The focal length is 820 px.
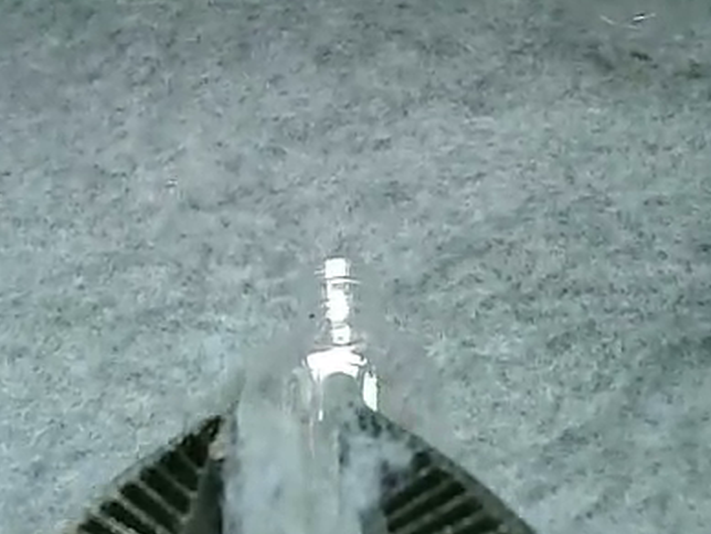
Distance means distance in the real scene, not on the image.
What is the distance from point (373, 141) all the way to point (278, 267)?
49 mm

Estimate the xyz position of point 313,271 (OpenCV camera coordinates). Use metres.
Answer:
(-0.011, 0.001, 0.211)

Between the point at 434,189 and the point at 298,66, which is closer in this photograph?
the point at 434,189

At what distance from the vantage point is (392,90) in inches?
9.71

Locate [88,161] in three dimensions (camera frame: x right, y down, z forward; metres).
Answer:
(-0.077, -0.031, 0.236)

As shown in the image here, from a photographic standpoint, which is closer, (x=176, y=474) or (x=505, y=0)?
(x=176, y=474)

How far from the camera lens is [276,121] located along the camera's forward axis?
0.793ft

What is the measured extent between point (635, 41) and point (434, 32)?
5.8cm

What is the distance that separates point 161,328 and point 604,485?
0.11 metres

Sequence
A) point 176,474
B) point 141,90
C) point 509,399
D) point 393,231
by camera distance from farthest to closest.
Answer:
point 141,90 > point 393,231 > point 509,399 > point 176,474

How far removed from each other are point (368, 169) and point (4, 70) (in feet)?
0.41

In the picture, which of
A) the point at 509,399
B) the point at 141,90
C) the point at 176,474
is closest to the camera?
the point at 176,474

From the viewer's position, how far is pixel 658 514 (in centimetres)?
17.4

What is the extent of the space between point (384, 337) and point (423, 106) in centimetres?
7.7

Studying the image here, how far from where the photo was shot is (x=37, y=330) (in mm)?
205

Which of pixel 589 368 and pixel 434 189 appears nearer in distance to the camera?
pixel 589 368

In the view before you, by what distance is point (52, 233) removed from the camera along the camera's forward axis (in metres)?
0.22

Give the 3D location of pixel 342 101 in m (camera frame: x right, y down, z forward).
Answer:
(-0.004, -0.048, 0.245)

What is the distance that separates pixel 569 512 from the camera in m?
0.17

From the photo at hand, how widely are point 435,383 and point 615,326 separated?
0.04 meters

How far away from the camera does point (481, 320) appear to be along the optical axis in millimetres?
201

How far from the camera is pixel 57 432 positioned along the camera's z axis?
189mm

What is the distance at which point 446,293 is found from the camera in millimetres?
206
